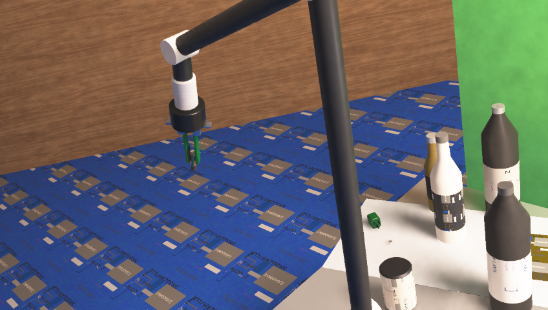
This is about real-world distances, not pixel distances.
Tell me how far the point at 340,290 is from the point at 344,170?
588 mm

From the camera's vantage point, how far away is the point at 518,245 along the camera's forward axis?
46.36 inches

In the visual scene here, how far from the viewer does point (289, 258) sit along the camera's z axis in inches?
111.10

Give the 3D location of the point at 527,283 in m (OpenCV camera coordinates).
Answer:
(0.530, 0.269, 1.234)

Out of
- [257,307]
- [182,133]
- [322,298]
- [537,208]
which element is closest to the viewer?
[182,133]

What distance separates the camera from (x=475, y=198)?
1.667 metres

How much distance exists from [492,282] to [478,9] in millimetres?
829

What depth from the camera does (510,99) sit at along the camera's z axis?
176.5 centimetres

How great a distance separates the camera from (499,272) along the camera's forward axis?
1.226m

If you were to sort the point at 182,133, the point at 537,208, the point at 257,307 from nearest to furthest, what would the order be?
the point at 182,133, the point at 537,208, the point at 257,307

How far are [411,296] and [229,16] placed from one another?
0.757m

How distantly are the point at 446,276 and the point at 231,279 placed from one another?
1.519 m

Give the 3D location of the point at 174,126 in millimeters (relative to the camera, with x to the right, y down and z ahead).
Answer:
(-222, -62, 1312)

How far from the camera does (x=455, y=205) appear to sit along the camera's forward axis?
146.5 cm

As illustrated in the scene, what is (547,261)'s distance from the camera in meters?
1.356

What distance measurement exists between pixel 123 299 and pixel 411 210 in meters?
1.680

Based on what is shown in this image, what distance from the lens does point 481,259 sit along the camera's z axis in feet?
4.739

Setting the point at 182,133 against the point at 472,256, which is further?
the point at 472,256

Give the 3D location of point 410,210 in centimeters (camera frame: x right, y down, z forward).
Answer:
(39.0, 15.8, 168.5)

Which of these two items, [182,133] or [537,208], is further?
[537,208]

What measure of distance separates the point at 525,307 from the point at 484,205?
416mm

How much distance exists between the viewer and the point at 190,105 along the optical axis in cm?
128.0

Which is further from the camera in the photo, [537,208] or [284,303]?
[537,208]
